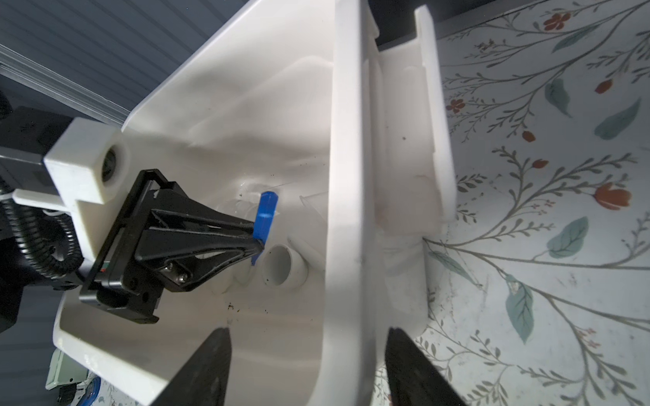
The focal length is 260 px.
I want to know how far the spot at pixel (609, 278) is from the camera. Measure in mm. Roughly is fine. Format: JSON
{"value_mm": 172}
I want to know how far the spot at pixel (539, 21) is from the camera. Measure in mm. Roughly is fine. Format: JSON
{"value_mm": 234}
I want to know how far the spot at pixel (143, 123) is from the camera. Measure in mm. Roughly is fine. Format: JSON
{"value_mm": 294}
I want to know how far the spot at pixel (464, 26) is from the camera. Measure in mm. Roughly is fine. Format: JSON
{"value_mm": 281}
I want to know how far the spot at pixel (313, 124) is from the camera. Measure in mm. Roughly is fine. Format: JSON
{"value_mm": 280}
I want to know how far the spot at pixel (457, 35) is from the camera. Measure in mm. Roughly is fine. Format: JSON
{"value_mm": 276}
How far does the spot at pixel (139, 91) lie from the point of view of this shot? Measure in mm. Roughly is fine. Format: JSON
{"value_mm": 593}
